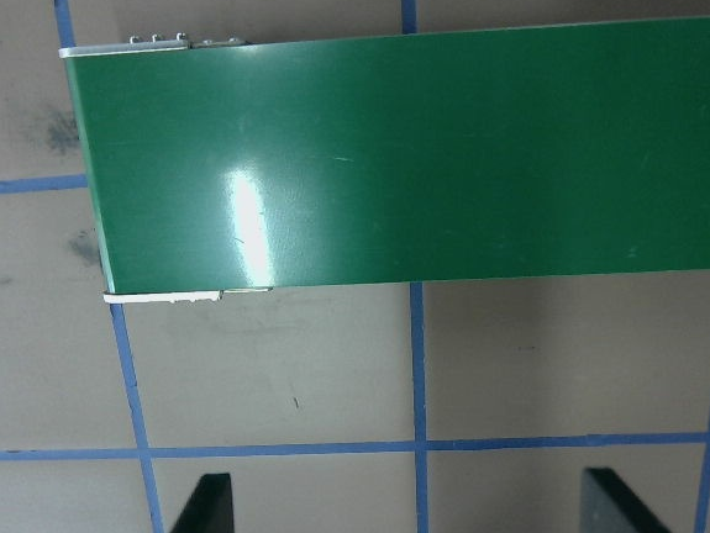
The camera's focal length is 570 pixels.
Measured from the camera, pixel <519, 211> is 36.0 centimeters away.
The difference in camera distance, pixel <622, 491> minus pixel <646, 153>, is -22.1 centimeters.
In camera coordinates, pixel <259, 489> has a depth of 50.2 centimeters.
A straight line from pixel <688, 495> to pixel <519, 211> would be 31.9 centimeters long.
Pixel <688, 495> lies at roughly 48.2 centimeters from the camera.
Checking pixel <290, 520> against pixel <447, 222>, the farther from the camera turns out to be pixel <290, 520>.
